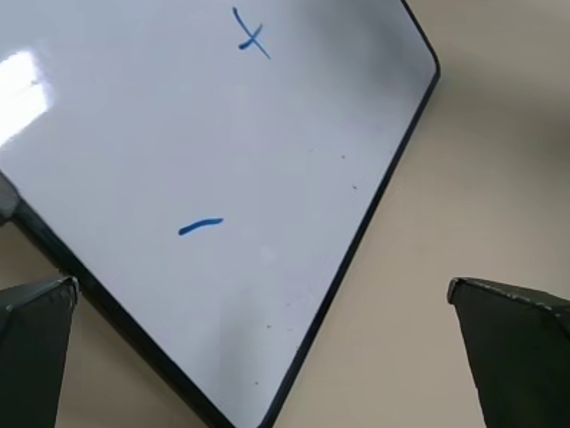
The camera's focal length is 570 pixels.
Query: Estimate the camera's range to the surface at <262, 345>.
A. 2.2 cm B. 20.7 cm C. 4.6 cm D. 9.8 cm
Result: B. 20.7 cm
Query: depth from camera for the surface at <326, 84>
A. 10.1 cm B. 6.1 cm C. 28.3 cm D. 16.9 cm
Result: C. 28.3 cm
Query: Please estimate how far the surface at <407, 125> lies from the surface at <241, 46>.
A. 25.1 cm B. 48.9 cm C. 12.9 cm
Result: C. 12.9 cm
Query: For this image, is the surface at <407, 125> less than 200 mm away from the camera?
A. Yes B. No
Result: B. No
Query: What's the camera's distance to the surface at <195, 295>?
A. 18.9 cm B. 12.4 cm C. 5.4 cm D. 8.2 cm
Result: A. 18.9 cm
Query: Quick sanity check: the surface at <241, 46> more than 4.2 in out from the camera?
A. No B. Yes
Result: B. Yes
